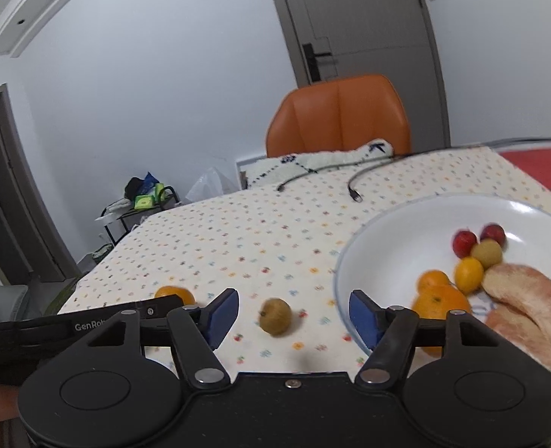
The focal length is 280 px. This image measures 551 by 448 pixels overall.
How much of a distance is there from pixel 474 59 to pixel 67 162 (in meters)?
2.919

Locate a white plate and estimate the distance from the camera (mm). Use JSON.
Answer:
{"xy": [379, 241], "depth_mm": 226}

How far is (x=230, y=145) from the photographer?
1732 mm

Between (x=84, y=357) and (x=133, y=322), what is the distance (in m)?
0.023

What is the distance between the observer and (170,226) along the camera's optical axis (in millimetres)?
491

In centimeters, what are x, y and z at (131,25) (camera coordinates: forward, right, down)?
(137.3, -100.4, -133.6)

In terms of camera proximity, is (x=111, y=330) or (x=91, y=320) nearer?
(x=111, y=330)

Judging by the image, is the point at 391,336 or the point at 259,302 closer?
the point at 391,336

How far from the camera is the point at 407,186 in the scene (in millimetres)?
362

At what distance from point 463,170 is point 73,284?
2897 mm

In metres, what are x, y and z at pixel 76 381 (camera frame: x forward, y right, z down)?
(0.045, -0.047, 0.036)

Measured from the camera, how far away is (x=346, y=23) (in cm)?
126.7

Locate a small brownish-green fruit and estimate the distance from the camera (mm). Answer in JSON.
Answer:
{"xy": [274, 316], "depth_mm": 201}

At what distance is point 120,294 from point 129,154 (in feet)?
6.038

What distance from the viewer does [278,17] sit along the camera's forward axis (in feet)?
4.268

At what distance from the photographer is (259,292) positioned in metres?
0.259

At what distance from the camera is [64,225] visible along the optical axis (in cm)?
219.2

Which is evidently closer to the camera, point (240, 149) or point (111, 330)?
point (111, 330)

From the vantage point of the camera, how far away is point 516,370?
0.139ft
